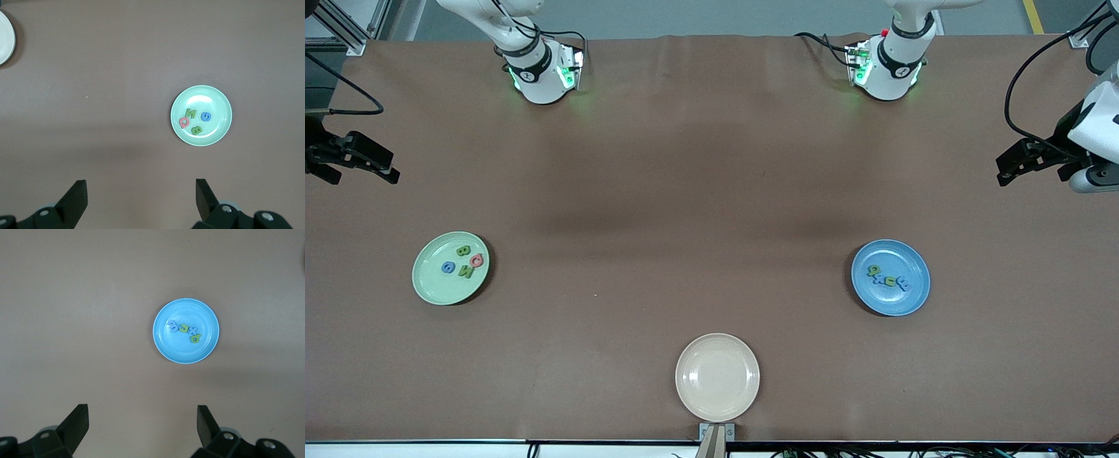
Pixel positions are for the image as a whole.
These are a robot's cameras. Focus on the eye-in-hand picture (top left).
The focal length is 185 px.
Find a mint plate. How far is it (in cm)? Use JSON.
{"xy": [214, 131], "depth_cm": 61.6}
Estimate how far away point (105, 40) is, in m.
0.61
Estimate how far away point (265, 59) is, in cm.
60.0
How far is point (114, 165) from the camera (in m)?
0.64
